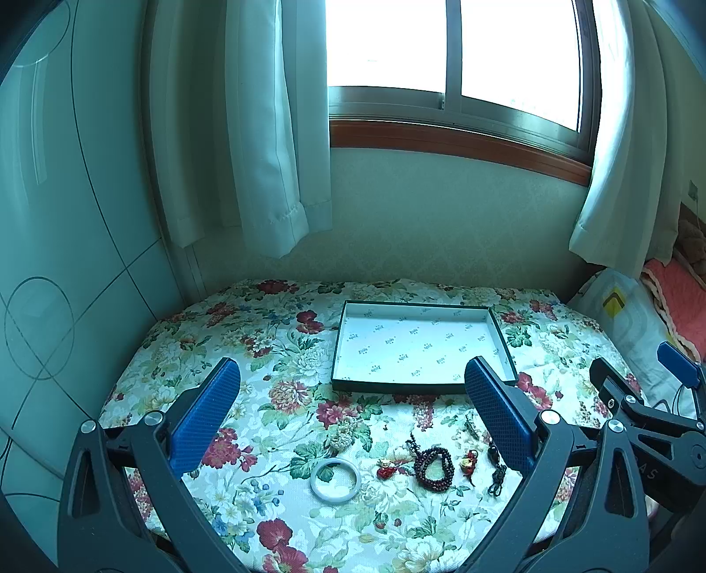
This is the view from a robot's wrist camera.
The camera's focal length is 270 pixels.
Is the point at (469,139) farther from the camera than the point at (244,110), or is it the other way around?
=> the point at (469,139)
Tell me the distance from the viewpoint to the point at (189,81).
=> about 39.6 centimetres
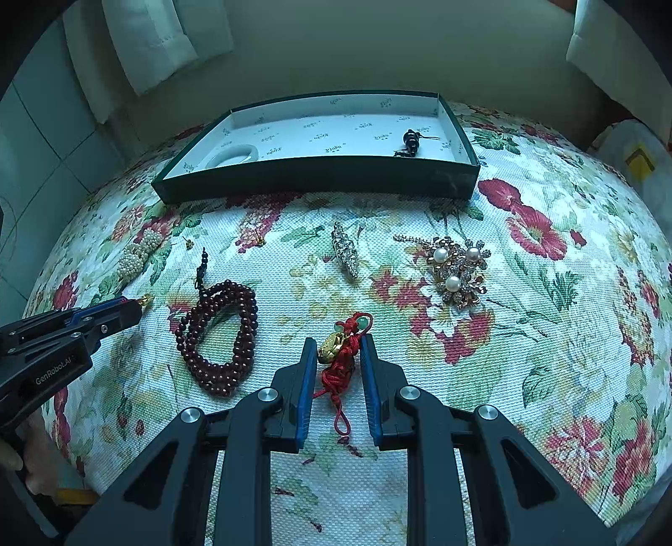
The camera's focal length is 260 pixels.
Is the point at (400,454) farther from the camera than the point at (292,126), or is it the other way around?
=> the point at (292,126)
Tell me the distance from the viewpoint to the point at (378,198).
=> about 20.1 centimetres
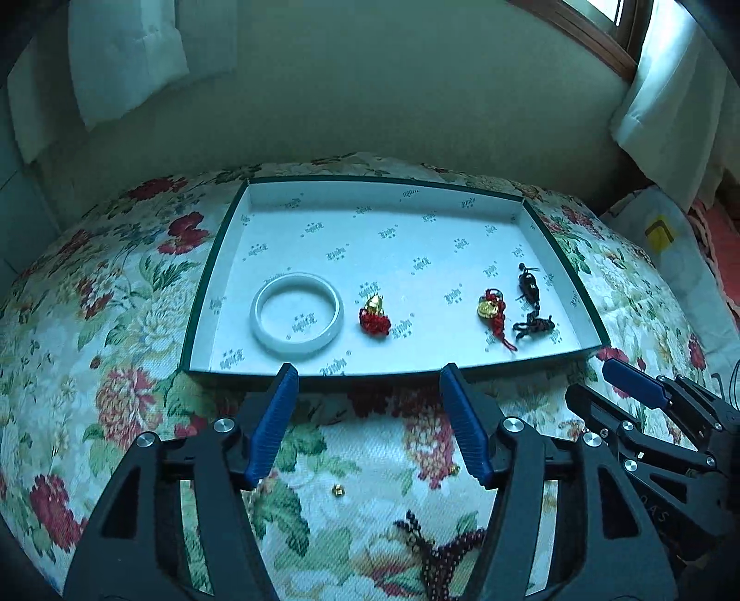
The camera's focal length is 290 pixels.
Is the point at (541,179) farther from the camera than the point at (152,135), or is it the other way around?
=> the point at (541,179)
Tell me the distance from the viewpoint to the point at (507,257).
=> about 28.2 centimetres
